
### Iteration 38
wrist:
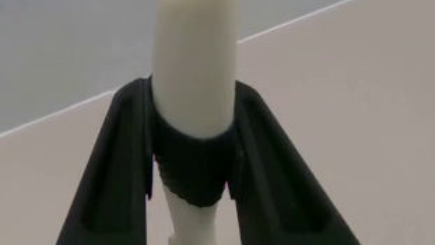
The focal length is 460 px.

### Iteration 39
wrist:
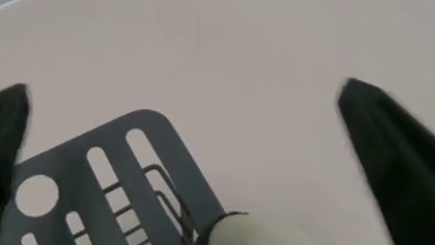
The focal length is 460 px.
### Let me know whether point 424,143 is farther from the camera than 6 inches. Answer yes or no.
no

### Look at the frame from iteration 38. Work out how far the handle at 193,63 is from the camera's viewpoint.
3.6 inches

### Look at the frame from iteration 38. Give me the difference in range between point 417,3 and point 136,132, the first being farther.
22.1 inches

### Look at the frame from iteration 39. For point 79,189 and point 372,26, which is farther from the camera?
point 372,26

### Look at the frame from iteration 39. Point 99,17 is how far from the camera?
21.4 inches

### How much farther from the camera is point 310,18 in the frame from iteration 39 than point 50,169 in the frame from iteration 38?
3.5 inches

